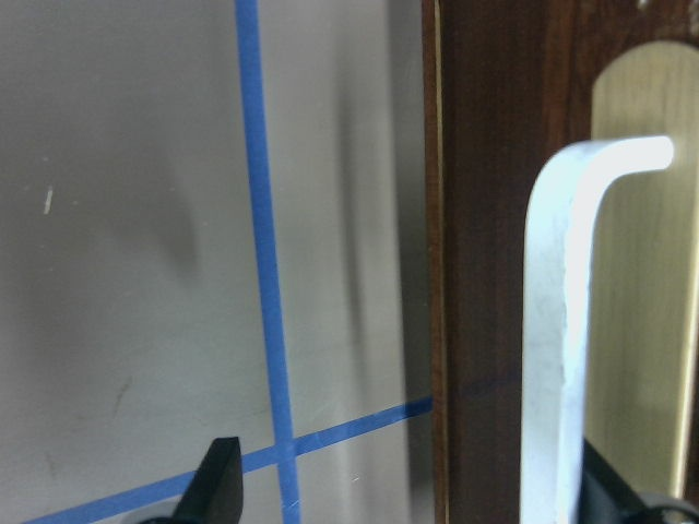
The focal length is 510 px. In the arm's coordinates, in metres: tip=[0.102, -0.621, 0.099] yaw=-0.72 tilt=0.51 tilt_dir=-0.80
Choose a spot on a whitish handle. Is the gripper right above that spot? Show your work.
Whitish handle: pixel (556, 329)
Spot straight below the gripper: (276, 353)
Gap right in the picture ≈ 0.017 m
Gap up in the picture ≈ 0.046 m
Picture right, in the arm's axes = (cos(yaw), sin(yaw)) = (cos(-0.72), sin(-0.72)) = (0.752, -0.659)
Picture up, in the arm's axes = (-sin(yaw), cos(yaw)) = (0.659, 0.752)
Move = gap right × picture right + gap up × picture up = 0.017 × (0.752, -0.659) + 0.046 × (0.659, 0.752) = (0.043, 0.023) m
Target = tip + move = (0.102, -0.621) + (0.043, 0.023) = (0.145, -0.598) m
Distance to move = √(0.043² + 0.023²) = 0.049 m
Lined up (within 0.02 m)? 0.049 ≥ 0.02, so no
